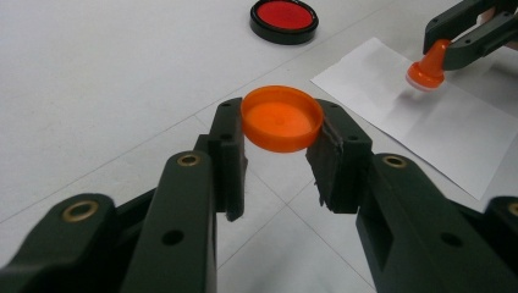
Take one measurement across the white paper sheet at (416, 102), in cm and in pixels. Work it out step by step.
True size ≈ 14.8 cm
Endpoints: (348, 55), (499, 160)
Size in the image = √((499 − 348)² + (160 − 55)²) = 184 px
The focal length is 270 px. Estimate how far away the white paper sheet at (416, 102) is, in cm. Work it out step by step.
Distance from the camera = focal length × true size ÷ size in the image = 270 × 14.8 ÷ 184 = 21.7 cm
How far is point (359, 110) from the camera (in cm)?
21.3
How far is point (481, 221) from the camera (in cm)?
6.6
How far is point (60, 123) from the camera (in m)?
0.175
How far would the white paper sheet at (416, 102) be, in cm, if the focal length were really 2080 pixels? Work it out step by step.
Distance from the camera = focal length × true size ÷ size in the image = 2080 × 14.8 ÷ 184 = 167.3 cm
